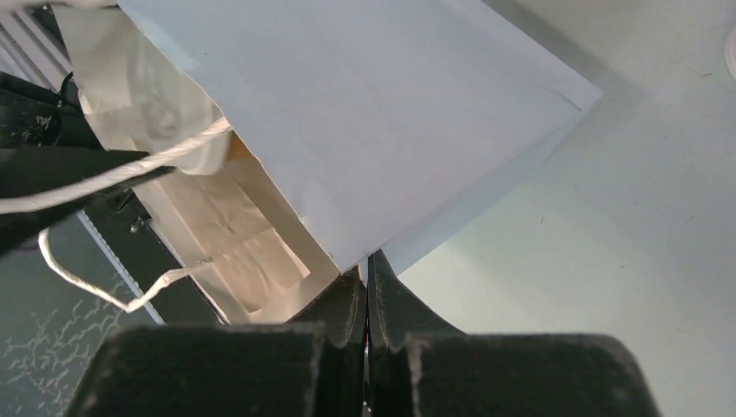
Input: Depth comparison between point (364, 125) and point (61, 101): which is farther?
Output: Point (61, 101).
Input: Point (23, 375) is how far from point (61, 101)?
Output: 0.353 m.
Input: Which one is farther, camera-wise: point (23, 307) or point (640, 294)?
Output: Point (23, 307).
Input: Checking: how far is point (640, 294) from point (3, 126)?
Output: 0.614 m.
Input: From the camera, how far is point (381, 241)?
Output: 0.123 m.
